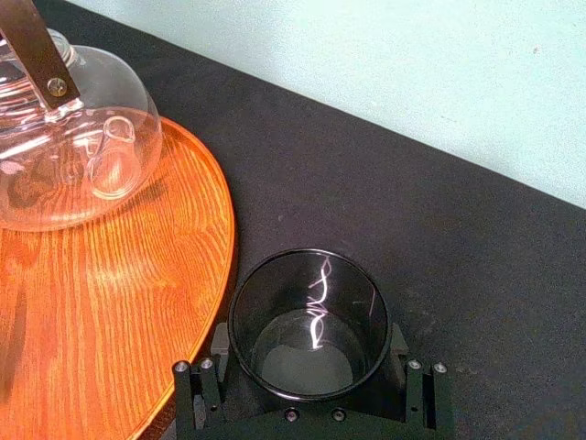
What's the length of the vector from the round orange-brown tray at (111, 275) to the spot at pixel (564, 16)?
Best guess: 30.9 cm.

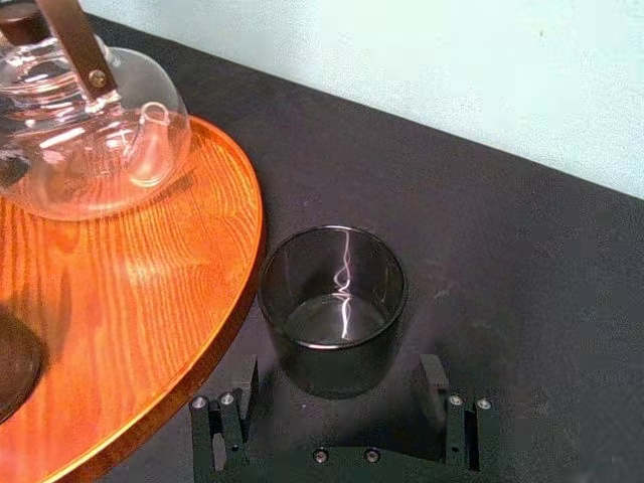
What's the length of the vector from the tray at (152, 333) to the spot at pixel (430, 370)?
Best guess: 15.4 cm.

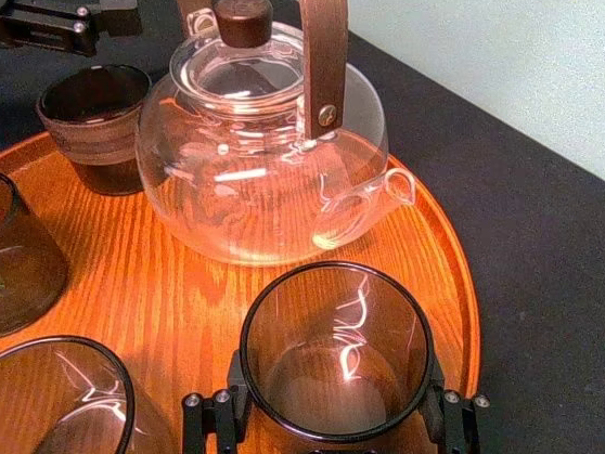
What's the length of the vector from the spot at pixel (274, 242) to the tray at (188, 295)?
Best guess: 6.0 cm.

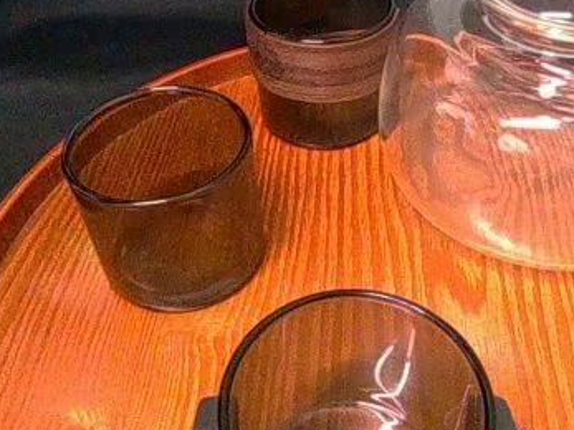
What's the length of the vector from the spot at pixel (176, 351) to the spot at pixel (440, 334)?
Best guess: 10.4 cm.

